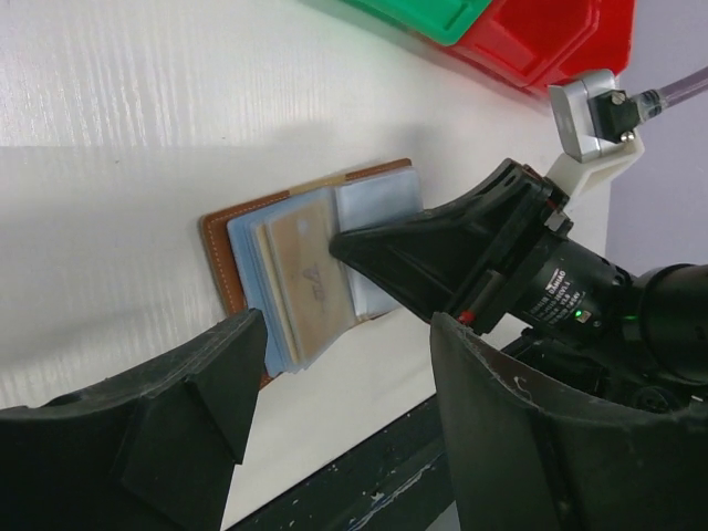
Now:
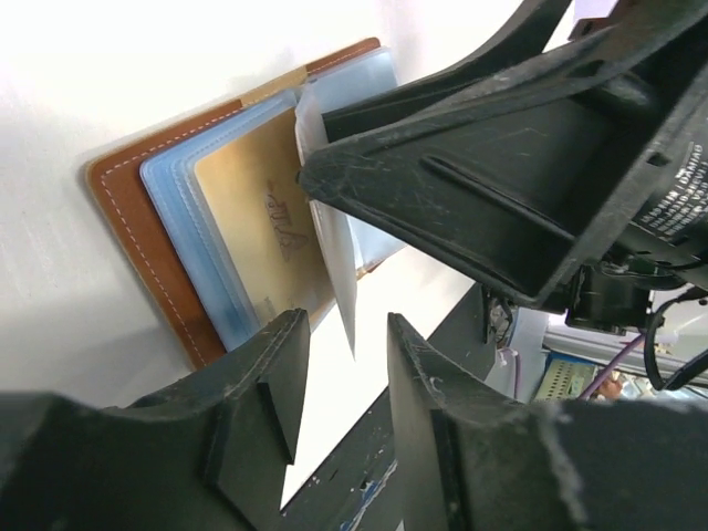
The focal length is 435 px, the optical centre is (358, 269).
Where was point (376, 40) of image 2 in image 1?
[408, 160]
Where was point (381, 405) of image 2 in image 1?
[399, 426]
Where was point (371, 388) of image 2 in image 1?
[388, 411]
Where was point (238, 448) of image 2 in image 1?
on the gripper
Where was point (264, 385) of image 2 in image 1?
on the gripper
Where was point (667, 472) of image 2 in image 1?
on the gripper
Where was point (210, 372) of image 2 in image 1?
on the gripper
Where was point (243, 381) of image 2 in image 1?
on the gripper
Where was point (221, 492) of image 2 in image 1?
on the gripper
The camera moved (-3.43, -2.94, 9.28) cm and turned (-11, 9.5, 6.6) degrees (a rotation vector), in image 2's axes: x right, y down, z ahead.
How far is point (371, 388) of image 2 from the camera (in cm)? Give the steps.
Same point in image 1: (388, 411)
Lens distortion: small
Without the rotation = (388, 411) rotated by (11, -9.5, -6.6) degrees = (327, 323)
Shift in y = 323 - 388 = -65 px
Pixels from centre = 323 - 269 = 54 px
Depth = (focal length * move down - pixels from centre * move ahead) / shift = (435 * (-2.94) - 54 * 9.28) / (-65) = (-1278.9 - 501.12) / (-65) = -1780.02 / (-65) = 27.4 cm
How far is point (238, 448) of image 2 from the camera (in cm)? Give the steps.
Same point in image 1: it moves with the camera, so can't triangulate
Estimated depth: about 7.3 cm
